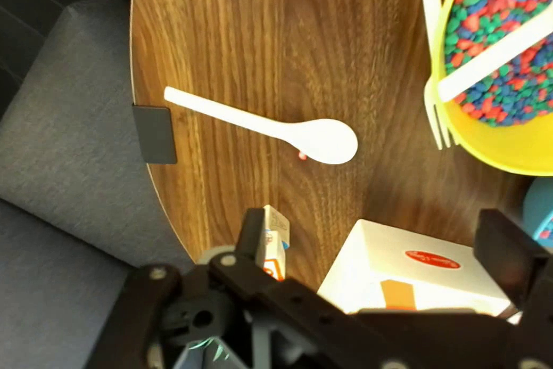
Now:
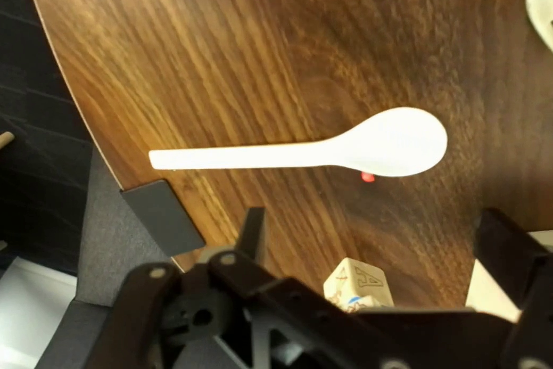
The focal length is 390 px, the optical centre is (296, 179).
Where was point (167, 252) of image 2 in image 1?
[146, 159]
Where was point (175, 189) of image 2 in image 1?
[172, 118]
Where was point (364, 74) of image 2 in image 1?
[323, 92]
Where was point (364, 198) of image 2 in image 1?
[295, 169]
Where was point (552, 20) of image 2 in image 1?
[434, 103]
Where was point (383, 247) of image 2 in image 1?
[295, 205]
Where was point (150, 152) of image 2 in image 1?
[167, 87]
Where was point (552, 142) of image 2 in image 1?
[416, 173]
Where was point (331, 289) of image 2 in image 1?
hidden
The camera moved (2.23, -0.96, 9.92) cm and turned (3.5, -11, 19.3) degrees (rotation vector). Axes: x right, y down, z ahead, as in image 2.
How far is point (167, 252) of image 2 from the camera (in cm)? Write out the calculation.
In image 1: (146, 159)
Lens distortion: small
Without the rotation = (146, 159) rotated by (-3.5, 11, -19.3) degrees = (231, 219)
Shift in x = 231 − 167 = 64 px
Pixels from centre = 231 − 296 = -65 px
Depth = (focal length × move right − pixels from centre × move ahead) / shift = (390 × 2.23 − (-65) × 9.92) / 64 = (869.7 − (-644.8)) / 64 = 1514.5 / 64 = 23.7 cm
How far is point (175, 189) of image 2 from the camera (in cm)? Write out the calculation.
In image 1: (172, 118)
Lens distortion: small
Without the rotation = (172, 118) rotated by (-3.5, 11, -19.3) degrees = (241, 174)
Shift in x = 241 − 175 = 66 px
Pixels from centre = 241 − 296 = -55 px
Depth = (focal length × move right − pixels from centre × move ahead) / shift = (390 × 2.23 − (-55) × 9.92) / 66 = (869.7 − (-545.6)) / 66 = 1415.3 / 66 = 21.4 cm
